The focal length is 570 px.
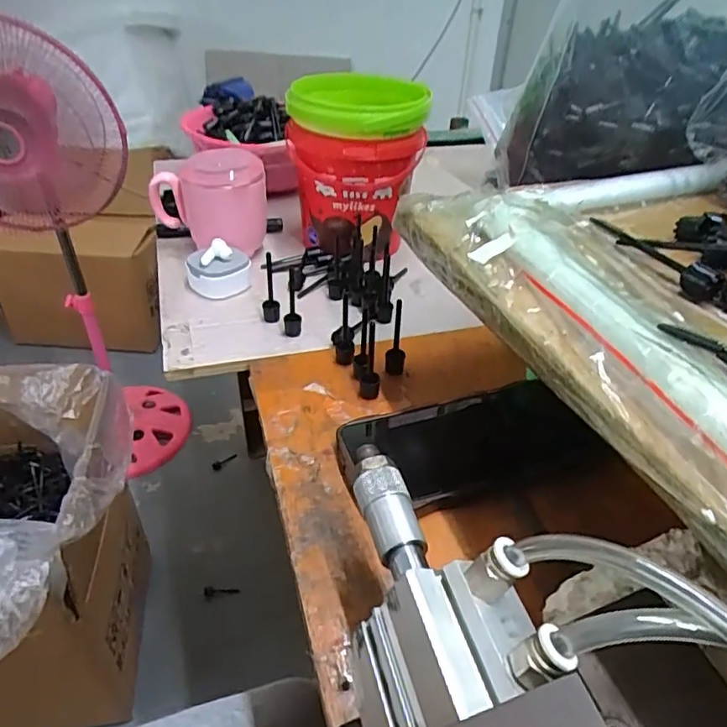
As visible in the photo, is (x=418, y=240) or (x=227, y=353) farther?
(x=227, y=353)

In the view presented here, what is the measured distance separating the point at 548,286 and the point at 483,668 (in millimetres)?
170

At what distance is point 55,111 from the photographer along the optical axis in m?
0.900

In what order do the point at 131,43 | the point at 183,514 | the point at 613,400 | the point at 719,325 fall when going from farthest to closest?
the point at 131,43
the point at 183,514
the point at 719,325
the point at 613,400

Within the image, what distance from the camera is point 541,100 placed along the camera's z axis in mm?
437

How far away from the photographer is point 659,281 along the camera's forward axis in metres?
0.293

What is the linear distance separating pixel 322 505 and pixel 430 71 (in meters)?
1.440

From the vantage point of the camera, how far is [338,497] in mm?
344

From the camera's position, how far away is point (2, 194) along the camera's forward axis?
954mm

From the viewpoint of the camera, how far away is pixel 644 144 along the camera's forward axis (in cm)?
41.8

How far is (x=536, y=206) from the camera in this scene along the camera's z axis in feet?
1.093

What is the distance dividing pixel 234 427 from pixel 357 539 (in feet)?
3.540

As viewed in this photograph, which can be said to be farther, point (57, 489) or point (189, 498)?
point (189, 498)

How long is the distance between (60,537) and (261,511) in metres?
0.562

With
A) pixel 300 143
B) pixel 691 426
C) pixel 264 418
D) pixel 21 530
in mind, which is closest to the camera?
pixel 691 426

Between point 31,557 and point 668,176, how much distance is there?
0.670m

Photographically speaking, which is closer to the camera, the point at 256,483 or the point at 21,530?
the point at 21,530

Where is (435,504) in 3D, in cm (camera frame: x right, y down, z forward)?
(4.2, 8.3, 33.3)

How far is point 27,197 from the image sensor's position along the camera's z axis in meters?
0.944

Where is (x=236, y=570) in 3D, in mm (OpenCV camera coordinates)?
(-240, 390, 1065)

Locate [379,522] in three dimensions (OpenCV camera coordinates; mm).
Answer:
(7, 70, 249)

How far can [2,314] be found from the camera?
1.586 m

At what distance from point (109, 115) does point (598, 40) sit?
788 millimetres
